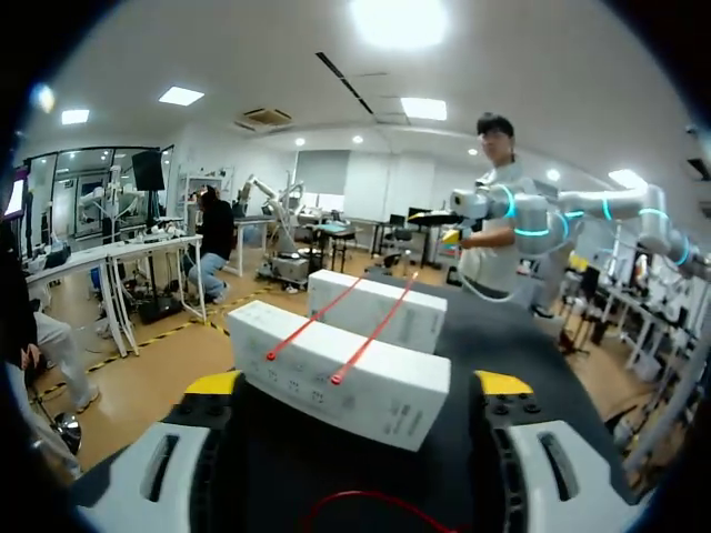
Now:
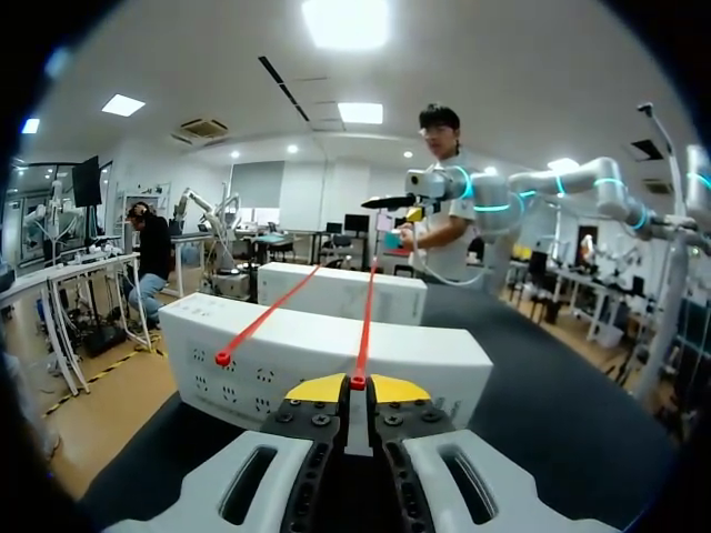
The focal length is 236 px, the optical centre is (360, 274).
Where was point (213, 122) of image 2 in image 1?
[276, 112]
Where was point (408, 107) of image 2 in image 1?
[471, 105]
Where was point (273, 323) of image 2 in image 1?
[309, 334]
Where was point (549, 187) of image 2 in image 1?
[596, 209]
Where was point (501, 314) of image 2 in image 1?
[523, 336]
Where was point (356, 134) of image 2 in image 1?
[420, 129]
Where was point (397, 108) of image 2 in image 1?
[460, 105]
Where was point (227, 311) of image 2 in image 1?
[278, 320]
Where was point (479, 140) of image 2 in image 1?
[542, 142]
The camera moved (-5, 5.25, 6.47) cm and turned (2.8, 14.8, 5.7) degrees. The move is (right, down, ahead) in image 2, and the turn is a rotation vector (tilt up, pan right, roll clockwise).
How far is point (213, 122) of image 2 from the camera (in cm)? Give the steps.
Same point in image 1: (276, 112)
Lens distortion: too large to triangulate
Depth by eye ≈ 255.7 cm
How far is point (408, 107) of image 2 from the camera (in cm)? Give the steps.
Same point in image 1: (471, 105)
Lens distortion: too large to triangulate
Depth by eye ≈ 240.7 cm
